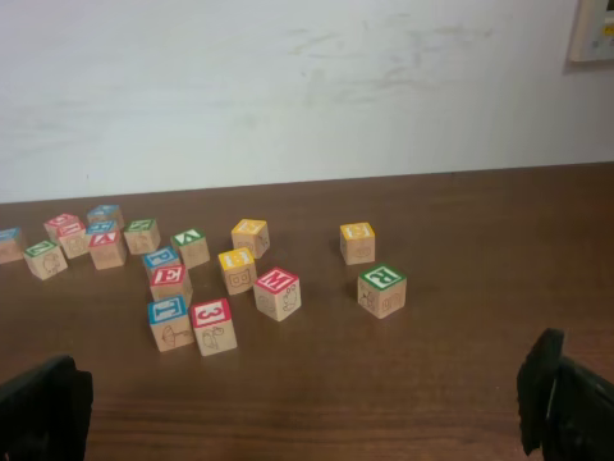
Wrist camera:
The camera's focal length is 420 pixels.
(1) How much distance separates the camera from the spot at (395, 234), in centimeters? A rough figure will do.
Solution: ~48 centimeters
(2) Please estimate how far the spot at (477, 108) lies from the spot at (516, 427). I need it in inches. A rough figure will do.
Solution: ~17 inches
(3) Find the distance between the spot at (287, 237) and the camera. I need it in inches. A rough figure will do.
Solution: ~19 inches
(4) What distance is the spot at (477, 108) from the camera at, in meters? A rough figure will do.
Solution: ~0.58 meters
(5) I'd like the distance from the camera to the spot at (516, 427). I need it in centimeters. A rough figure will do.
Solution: ~27 centimeters
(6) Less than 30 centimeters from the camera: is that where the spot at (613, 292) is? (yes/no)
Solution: no
